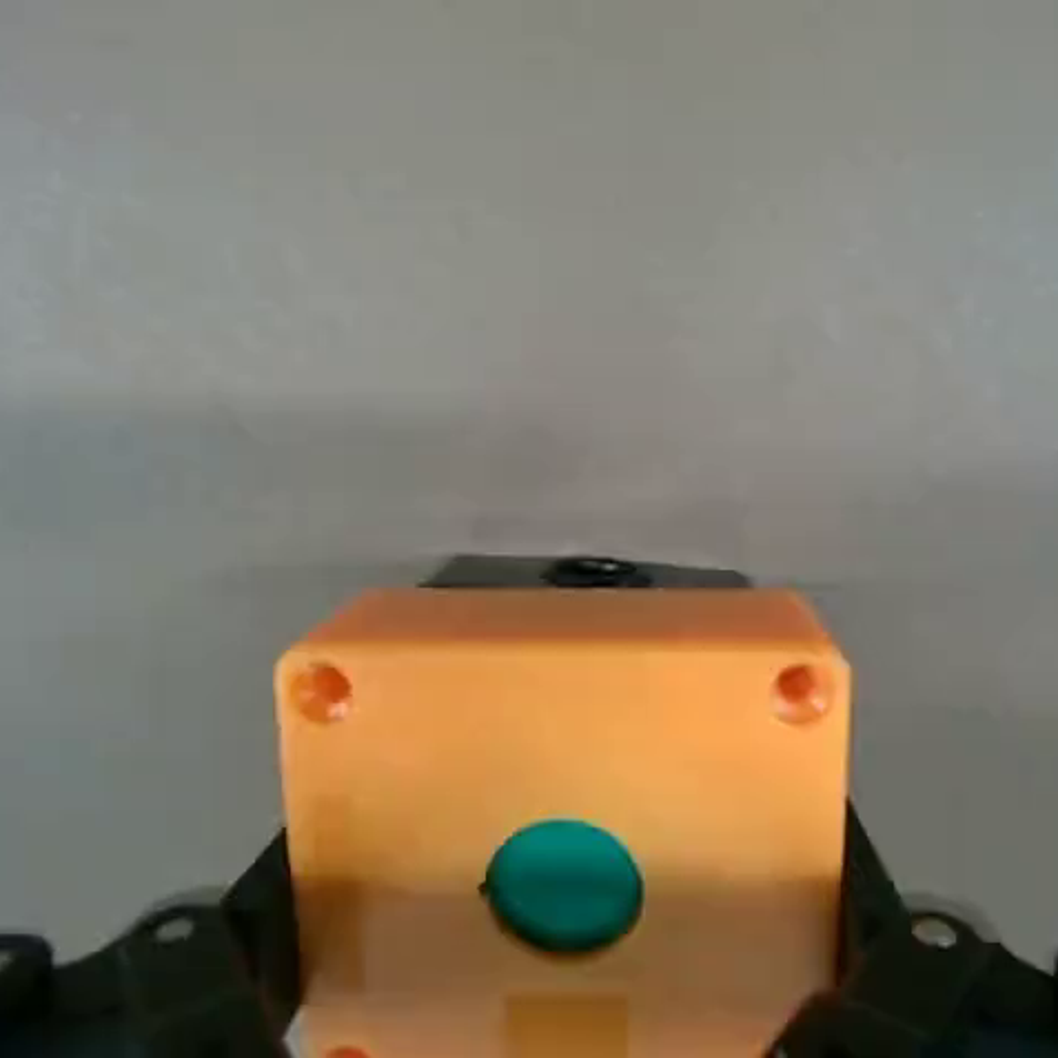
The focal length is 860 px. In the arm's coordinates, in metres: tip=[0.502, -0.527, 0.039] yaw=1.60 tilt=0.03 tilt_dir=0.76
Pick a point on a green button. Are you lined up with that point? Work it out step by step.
Green button: at (564, 886)
Going straight down, the gripper lands at: (586, 817)
Gap right in the picture ≈ -0.001 m
Gap up in the picture ≈ 0.009 m (as if seen from straight overhead; perspective puts the point's pixel below the landing spot)
Picture right, in the arm's axes = (cos(yaw), sin(yaw)) = (cos(1.60), sin(1.60)) = (-0.029, 1.000)
Picture up, in the arm's axes = (-sin(yaw), cos(yaw)) = (-1.000, -0.029)
Move = gap right * picture right + gap up * picture up = -0.001 * (-0.029, 1.000) + 0.009 * (-1.000, -0.029) = (-0.009, -0.001) m
Target = tip + move = (0.502, -0.527) + (-0.009, -0.001) = (0.493, -0.528) m
Distance to move = sqrt((-0.009)^2 + (-0.001)^2) = 0.009 m
Lined up (within 0.02 m)? 0.009 < 0.02, so yes
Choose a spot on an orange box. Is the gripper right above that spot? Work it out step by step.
Orange box: at (560, 792)
Going straight down, the gripper lands at: (586, 817)
Gap right in the picture ≈ -0.001 m
Gap up in the picture ≈ 0.022 m
Picture right, in the arm's axes = (cos(yaw), sin(yaw)) = (cos(1.60), sin(1.60)) = (-0.029, 1.000)
Picture up, in the arm's axes = (-sin(yaw), cos(yaw)) = (-1.000, -0.029)
Move = gap right * picture right + gap up * picture up = -0.001 * (-0.029, 1.000) + 0.022 * (-1.000, -0.029) = (-0.022, -0.002) m
Target = tip + move = (0.502, -0.527) + (-0.022, -0.002) = (0.480, -0.529) m
Distance to move = sqrt((-0.022)^2 + (-0.002)^2) = 0.022 m
Lined up (within 0.02 m)? 0.022 >= 0.02, so no
